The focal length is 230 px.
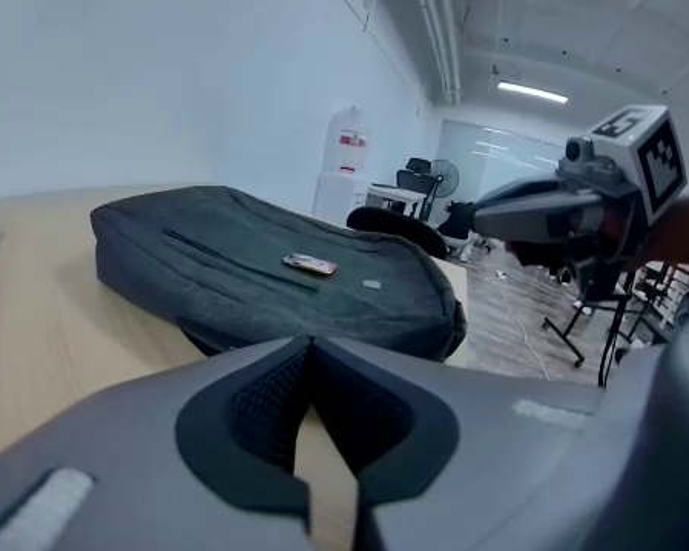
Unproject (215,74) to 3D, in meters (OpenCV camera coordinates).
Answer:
(-0.472, -0.748, 0.578)

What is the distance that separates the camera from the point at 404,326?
182mm

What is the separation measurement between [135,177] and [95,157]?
0.15 m

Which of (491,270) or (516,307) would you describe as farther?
(491,270)

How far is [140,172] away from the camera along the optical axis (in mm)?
555

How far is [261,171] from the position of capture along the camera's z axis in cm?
102.1

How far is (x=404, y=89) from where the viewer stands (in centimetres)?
209.7

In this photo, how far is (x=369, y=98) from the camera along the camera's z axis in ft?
5.14

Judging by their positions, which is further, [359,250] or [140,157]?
[140,157]

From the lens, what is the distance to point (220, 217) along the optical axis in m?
0.29

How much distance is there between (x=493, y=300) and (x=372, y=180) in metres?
1.63

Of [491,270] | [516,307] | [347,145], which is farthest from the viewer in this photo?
[491,270]

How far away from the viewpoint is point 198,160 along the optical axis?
2.365ft

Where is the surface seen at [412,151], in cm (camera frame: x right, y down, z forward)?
(106.1, -179.6, 311.5)

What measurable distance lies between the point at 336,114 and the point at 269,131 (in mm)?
570

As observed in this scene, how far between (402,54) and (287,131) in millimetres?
1941

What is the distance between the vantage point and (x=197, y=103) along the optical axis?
23.19 inches

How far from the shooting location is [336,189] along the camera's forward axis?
1412 mm

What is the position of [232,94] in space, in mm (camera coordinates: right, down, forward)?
(-442, -726, 684)

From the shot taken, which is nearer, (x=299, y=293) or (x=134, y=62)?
(x=299, y=293)

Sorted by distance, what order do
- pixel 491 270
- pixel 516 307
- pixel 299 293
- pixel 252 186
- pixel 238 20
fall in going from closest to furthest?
pixel 299 293 → pixel 238 20 → pixel 252 186 → pixel 516 307 → pixel 491 270

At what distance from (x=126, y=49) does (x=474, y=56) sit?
14.733ft

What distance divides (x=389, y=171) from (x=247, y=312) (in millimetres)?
2782
